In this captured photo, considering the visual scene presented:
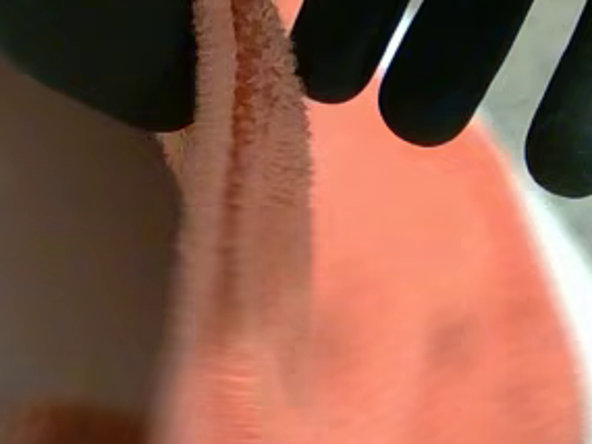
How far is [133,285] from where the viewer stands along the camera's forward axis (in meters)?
0.237

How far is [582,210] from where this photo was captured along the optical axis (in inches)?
23.50

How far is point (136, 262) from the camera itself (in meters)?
0.243

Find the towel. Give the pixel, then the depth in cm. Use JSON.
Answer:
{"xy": [350, 424], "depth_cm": 26.7}

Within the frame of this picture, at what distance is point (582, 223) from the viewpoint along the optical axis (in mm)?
598

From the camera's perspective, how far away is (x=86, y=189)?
0.244 metres

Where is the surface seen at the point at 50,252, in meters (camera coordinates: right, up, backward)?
(-0.066, -0.008, -0.223)

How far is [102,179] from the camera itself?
0.252 meters

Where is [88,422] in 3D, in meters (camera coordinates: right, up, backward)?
(-0.050, -0.048, -0.203)

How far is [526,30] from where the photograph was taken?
592 millimetres

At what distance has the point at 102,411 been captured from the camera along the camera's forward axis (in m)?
0.207
